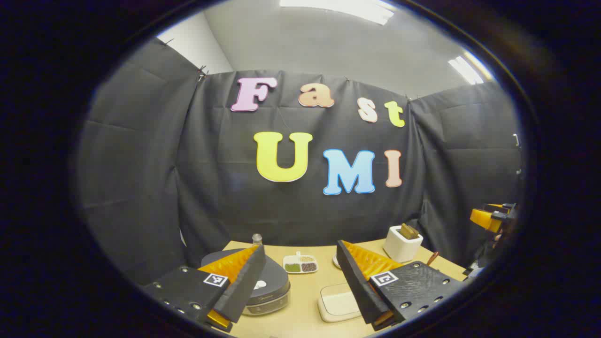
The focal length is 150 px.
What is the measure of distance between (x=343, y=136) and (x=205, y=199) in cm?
102.4

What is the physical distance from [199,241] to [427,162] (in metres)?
1.96

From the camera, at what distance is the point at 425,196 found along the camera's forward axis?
98.9 cm

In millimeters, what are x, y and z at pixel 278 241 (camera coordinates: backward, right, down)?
(-889, -153, 516)

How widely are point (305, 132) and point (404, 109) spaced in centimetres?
99.5

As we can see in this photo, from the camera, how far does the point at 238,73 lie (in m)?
0.88

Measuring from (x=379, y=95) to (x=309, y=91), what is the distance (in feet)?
2.06

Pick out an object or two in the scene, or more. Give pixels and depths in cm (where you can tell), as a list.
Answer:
- flat white box (338, 303)
- dark rice cooker (270, 281)
- holder (402, 243): 54.9 cm

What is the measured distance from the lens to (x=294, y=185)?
915mm

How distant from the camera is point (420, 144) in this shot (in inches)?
40.08

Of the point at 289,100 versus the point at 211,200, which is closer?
the point at 211,200

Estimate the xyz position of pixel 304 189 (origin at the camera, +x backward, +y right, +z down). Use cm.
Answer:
(-92.3, 2.0, 11.4)

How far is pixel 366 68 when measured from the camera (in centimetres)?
171.4

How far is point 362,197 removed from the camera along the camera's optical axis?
0.96m

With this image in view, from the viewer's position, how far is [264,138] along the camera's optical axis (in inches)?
35.26

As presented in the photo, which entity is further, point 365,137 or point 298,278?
point 365,137

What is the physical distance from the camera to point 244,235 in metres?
0.86
